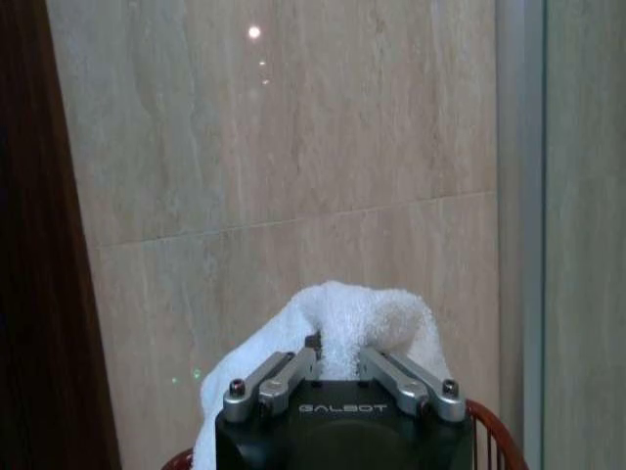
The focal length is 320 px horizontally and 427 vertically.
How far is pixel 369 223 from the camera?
0.398 m

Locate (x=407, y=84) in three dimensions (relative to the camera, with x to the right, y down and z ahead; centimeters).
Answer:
(11.1, -13.7, 38.4)

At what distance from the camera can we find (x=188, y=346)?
0.400 meters

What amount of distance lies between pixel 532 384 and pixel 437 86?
0.291m

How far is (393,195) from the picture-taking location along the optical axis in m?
0.396

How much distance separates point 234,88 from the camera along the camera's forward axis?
0.371 meters

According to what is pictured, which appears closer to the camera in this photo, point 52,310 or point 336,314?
point 336,314

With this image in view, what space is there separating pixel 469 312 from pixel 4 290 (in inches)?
22.32

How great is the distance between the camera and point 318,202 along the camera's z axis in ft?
1.285

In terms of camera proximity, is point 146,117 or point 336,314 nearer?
point 336,314

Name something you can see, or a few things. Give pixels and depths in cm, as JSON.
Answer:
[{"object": "towel", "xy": [342, 314], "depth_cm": 18.2}]

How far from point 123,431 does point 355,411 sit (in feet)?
1.324

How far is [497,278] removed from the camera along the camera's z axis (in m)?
0.402

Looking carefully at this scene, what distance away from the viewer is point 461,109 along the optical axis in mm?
391

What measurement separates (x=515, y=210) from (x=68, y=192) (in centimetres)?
50.8

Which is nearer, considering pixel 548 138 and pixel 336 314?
pixel 336 314

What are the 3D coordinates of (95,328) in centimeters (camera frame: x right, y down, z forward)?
(-26.5, 8.4, 37.8)

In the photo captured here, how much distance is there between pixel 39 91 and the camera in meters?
0.333
